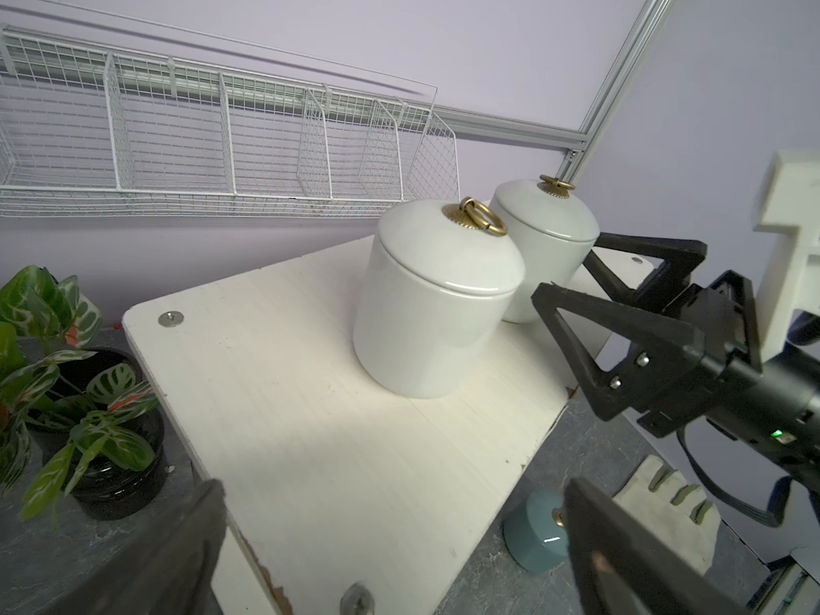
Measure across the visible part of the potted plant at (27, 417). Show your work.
Actual size ≈ 18.4 cm
Edges: (27, 266), (27, 518)
Size in the image = 518 − 266 = 252 px
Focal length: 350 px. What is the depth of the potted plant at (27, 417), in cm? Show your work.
Distance from the camera = focal length × actual size / size in the image = 350 × 18.4 / 252 = 25.6 cm
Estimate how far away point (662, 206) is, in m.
0.67
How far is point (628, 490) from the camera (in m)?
0.60
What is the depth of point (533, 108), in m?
0.68
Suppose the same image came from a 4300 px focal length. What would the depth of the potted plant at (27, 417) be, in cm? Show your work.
Distance from the camera = focal length × actual size / size in the image = 4300 × 18.4 / 252 = 314.0 cm
